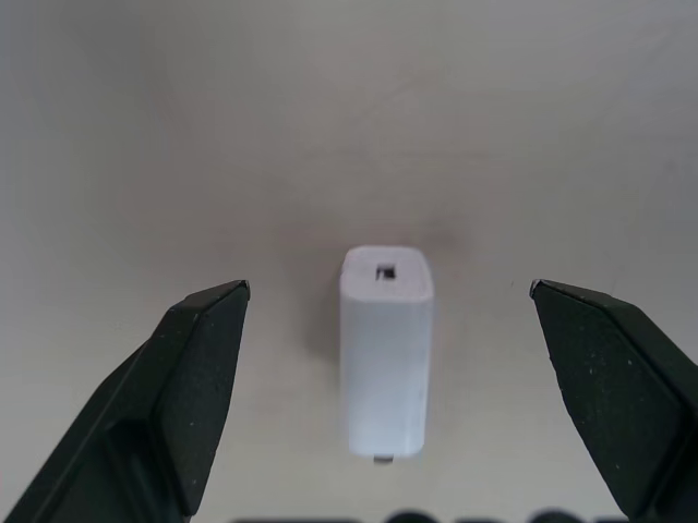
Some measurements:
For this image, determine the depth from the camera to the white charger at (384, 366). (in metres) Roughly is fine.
0.11 m
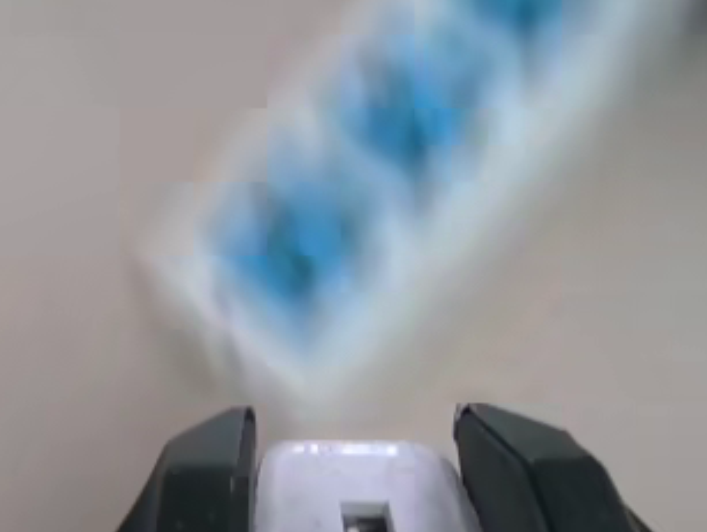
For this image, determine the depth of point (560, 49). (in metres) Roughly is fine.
0.24 m
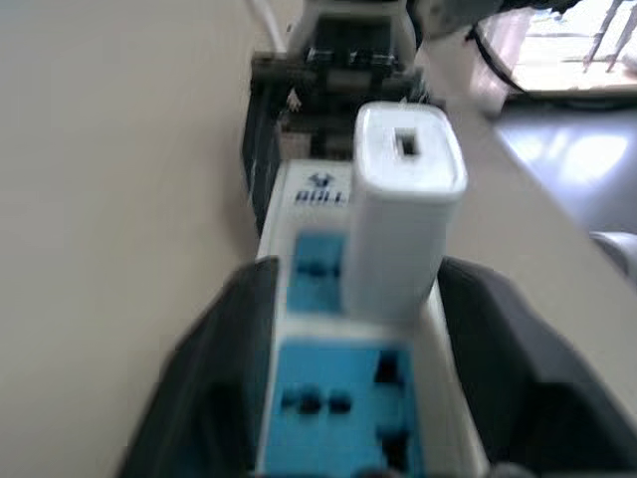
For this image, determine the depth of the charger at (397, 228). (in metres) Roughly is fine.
0.08 m
